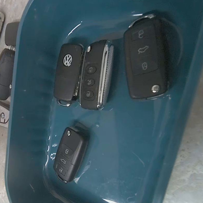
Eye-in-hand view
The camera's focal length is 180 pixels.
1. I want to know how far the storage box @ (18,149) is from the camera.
Estimated at 192 mm.
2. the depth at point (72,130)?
208 mm, roughly.
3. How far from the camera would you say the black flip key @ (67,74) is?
Its depth is about 212 mm.
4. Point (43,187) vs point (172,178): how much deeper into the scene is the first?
Roughly 36 mm farther from the camera.
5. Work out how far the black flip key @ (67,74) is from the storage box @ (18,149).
Just about 104 mm.
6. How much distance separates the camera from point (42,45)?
Looks like 208 mm.
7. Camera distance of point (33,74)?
Looks like 204 mm.
